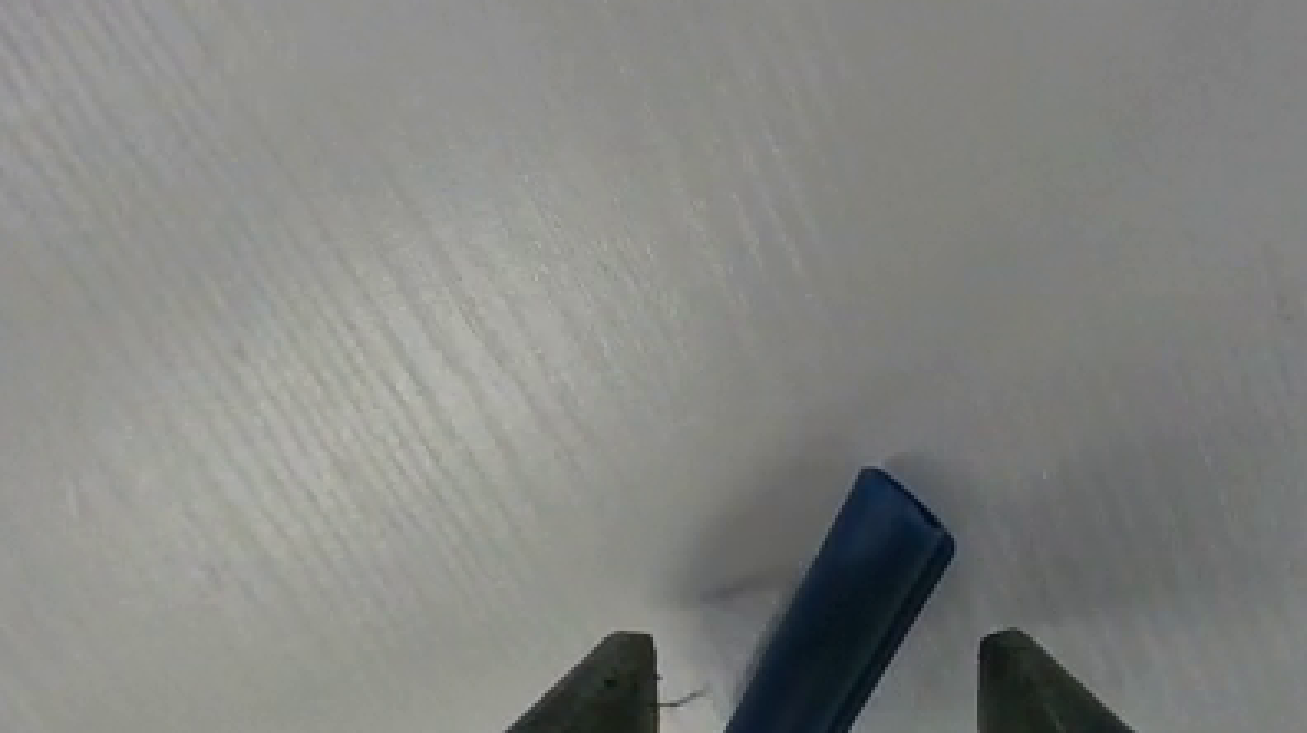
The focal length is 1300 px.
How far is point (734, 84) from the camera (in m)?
0.137
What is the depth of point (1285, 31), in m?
0.131
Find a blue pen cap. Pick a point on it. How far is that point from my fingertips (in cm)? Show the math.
Where the fingertips would meet: pixel (816, 660), depth ≈ 15.0 cm
Blue pen cap: pixel (882, 556), depth ≈ 14.6 cm
Forward = object depth − fingertip depth = 14.6 − 15.0 = -0.4 cm
Right of the fingertips ≈ 0.7 cm
Down from the fingertips ≈ -1.2 cm
Straight-line distance = √(forward² + right² + down²) = √((-0.4)² + 0.7² + (-1.2)²) = 1.4 cm
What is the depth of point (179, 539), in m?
0.160
